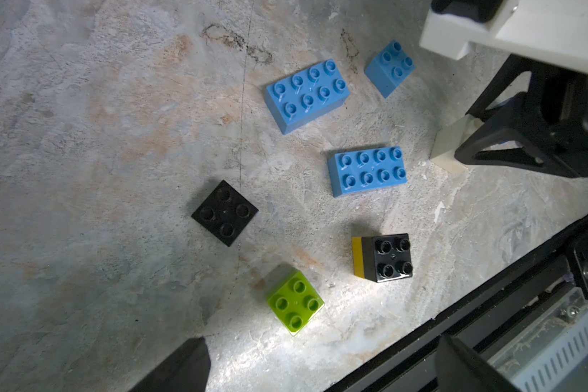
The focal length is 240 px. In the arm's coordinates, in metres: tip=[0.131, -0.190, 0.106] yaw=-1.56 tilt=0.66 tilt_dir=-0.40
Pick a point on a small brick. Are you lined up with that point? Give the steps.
Small brick: at (295, 303)
Where the gripper would land, going straight down: (289, 303)
Offset right in the image: about 0.005 m
Offset up in the image: about -0.001 m
Image right, in the arm's axes = (cos(yaw), sin(yaw)) = (cos(-1.56), sin(-1.56)) = (0.011, -1.000)
Image up, in the arm's axes = (-sin(yaw), cos(yaw)) = (1.000, 0.011)
Move = offset right * image right + offset up * image up = 0.005 * (0.011, -1.000) + (-0.001) * (1.000, 0.011) = (-0.001, -0.005) m
Goal = tip + move = (0.131, -0.190) + (-0.001, -0.005) = (0.130, -0.195) m
Length of the move = sqrt((-0.001)^2 + (-0.005)^2) = 0.005 m
Lined up (within 0.02 m)? 0.005 < 0.02, so yes
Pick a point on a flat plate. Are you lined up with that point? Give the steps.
Flat plate: at (225, 213)
Where the gripper would land, going straight down: (289, 303)
Offset right in the image: about -0.044 m
Offset up in the image: about 0.058 m
Image right, in the arm's axes = (cos(yaw), sin(yaw)) = (cos(-1.56), sin(-1.56)) = (0.011, -1.000)
Image up, in the arm's axes = (-sin(yaw), cos(yaw)) = (1.000, 0.011)
Move = offset right * image right + offset up * image up = -0.044 * (0.011, -1.000) + 0.058 * (1.000, 0.011) = (0.058, 0.045) m
Goal = tip + move = (0.131, -0.190) + (0.058, 0.045) = (0.189, -0.145) m
Length of the move = sqrt(0.058^2 + 0.045^2) = 0.073 m
Lined up (within 0.02 m)? 0.073 >= 0.02, so no
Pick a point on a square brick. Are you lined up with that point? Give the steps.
Square brick: at (389, 69)
Where the gripper would land, going straight down: (289, 303)
Offset right in the image: about 0.090 m
Offset up in the image: about 0.186 m
Image right, in the arm's axes = (cos(yaw), sin(yaw)) = (cos(-1.56), sin(-1.56)) = (0.011, -1.000)
Image up, in the arm's axes = (-sin(yaw), cos(yaw)) = (1.000, 0.011)
Move = offset right * image right + offset up * image up = 0.090 * (0.011, -1.000) + 0.186 * (1.000, 0.011) = (0.187, -0.088) m
Goal = tip + move = (0.131, -0.190) + (0.187, -0.088) = (0.318, -0.278) m
Length of the move = sqrt(0.187^2 + (-0.088)^2) = 0.207 m
Lined up (within 0.02 m)? 0.207 >= 0.02, so no
